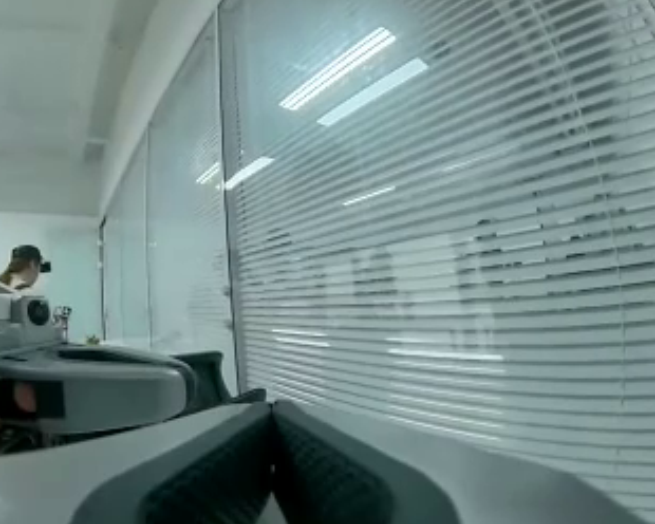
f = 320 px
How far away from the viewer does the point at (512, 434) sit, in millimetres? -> 421 mm from the camera.
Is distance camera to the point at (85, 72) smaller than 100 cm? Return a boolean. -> false
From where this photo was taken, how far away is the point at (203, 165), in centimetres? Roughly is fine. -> Close to 110 cm.
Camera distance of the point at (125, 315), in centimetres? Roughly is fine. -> 221 cm from the camera.
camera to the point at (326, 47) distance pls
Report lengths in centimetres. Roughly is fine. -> 67 cm from the camera.
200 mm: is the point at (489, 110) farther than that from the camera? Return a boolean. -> true
